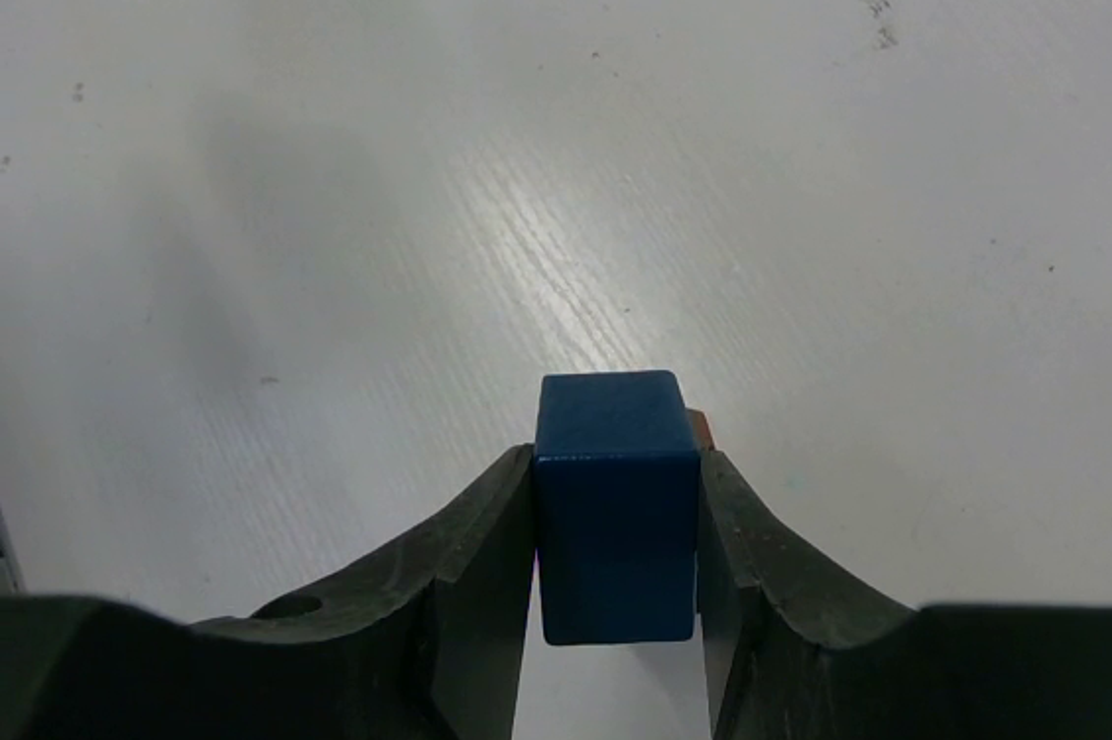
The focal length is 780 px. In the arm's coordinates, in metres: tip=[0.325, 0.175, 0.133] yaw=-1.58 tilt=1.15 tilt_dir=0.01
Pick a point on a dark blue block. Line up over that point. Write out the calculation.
Dark blue block: pixel (617, 493)
Where the gripper would land: (616, 467)
Gap right in the picture ~ 0.002 m
Gap up in the picture ~ -0.006 m
Picture right, in the arm's axes = (cos(yaw), sin(yaw)) = (cos(-1.58), sin(-1.58)) = (-0.009, -1.000)
Picture up, in the arm's axes = (-sin(yaw), cos(yaw)) = (1.000, -0.009)
Move = gap right * picture right + gap up * picture up = 0.002 * (-0.009, -1.000) + (-0.006) * (1.000, -0.009) = (-0.006, -0.002) m
Goal = tip + move = (0.325, 0.175) + (-0.006, -0.002) = (0.319, 0.173) m
Distance to move = sqrt((-0.006)**2 + (-0.002)**2) = 0.006 m
Lined up already (within 0.02 m)? 0.006 < 0.02, so yes
